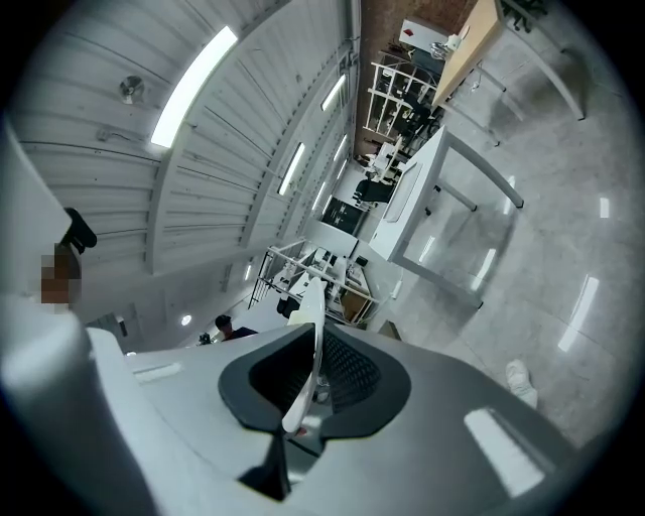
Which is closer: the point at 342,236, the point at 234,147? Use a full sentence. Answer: Of the point at 342,236 and the point at 234,147, the one in front from the camera's view is the point at 234,147.
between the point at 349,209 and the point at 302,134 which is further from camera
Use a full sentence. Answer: When the point at 349,209 and the point at 302,134 are compared by camera distance, the farther is the point at 349,209.
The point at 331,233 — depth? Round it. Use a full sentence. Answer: From the viewpoint of this photo, the point at 331,233 is 4.0 m away.
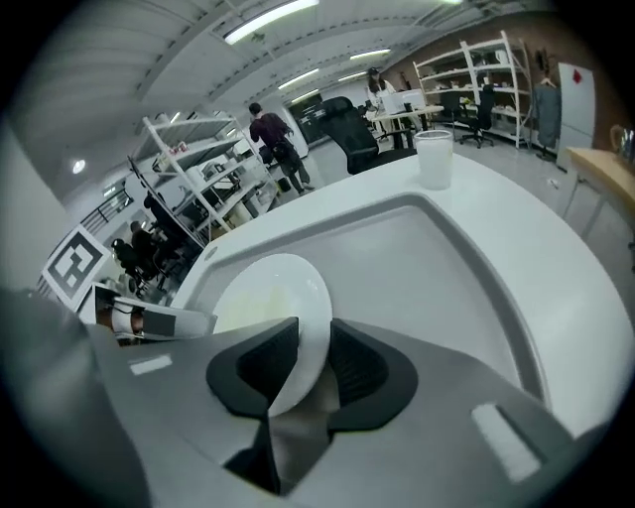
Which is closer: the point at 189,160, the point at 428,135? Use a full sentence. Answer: Of the point at 189,160 and the point at 428,135, the one in front from the camera's view is the point at 428,135.
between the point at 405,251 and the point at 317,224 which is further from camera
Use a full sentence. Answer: When the point at 405,251 and the point at 317,224 are compared by camera distance, the farther is the point at 317,224.
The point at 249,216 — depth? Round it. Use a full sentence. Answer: From the viewpoint of this photo, the point at 249,216 is 1.6 m away.
